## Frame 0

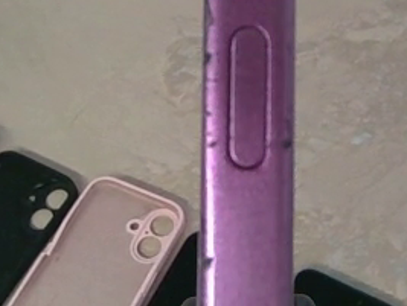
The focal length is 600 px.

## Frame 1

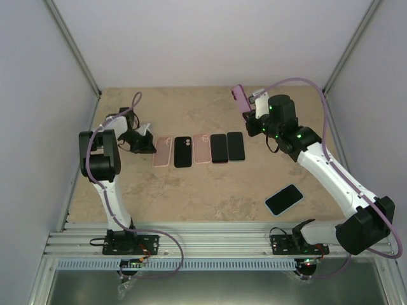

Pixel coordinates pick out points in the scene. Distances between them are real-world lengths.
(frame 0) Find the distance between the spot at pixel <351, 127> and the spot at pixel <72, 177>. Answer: It comes to 209 mm.
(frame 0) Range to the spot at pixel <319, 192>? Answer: It's about 414 mm away.
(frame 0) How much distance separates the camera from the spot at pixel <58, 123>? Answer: Close to 472 mm.
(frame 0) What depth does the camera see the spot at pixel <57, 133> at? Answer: Depth: 467 mm.
